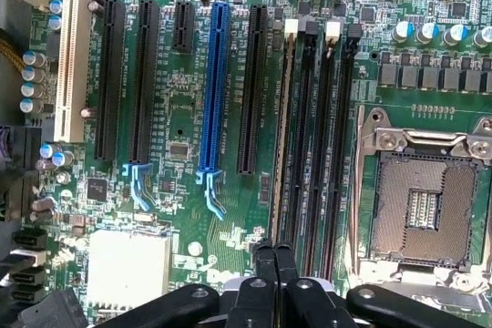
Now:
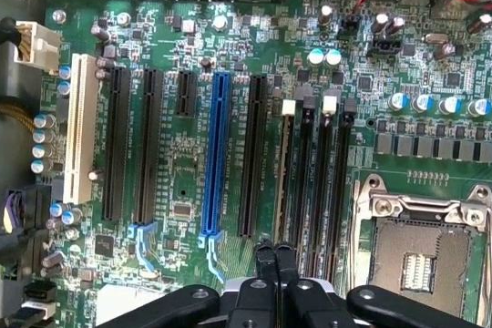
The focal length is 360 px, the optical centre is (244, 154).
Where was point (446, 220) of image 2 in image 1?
[452, 153]
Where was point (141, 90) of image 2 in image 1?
[136, 26]
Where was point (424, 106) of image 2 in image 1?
[429, 34]
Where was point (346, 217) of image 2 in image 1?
[349, 153]
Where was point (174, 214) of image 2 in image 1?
[170, 155]
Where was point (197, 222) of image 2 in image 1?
[194, 162]
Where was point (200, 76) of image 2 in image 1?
[198, 10]
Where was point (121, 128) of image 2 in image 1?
[115, 63]
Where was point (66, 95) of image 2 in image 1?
[58, 30]
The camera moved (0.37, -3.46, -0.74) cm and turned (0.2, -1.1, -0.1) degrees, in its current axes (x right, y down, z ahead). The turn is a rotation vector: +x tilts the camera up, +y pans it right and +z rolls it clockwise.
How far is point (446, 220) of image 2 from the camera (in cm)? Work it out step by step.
Same point in image 1: (452, 153)
Lens distortion: small
Without the rotation = (452, 153) rotated by (-0.2, 1.1, 0.1) degrees = (461, 155)
Parallax in y = 155 - 220 = -65 px
Pixels from centre = 155 - 154 = 1 px
Depth = (focal length * move down - pixels from centre * move ahead) / parallax = (360 * (-3.46) - 1 * (-0.74)) / (-65) = (-1245.6 - (-0.74)) / (-65) = -1244.86 / (-65) = 19.2 cm
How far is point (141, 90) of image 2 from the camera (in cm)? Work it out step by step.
Same point in image 1: (136, 26)
Lens distortion: small
Without the rotation = (136, 26) rotated by (-0.2, 1.1, 0.1) degrees = (144, 28)
Parallax in y = 28 - 90 = -62 px
Pixels from centre = 28 - 154 = -126 px
Depth = (focal length * move down - pixels from centre * move ahead) / parallax = (360 * (-3.46) - (-126) * (-0.74)) / (-62) = (-1245.6 - 93.24) / (-62) = -1338.84 / (-62) = 21.6 cm
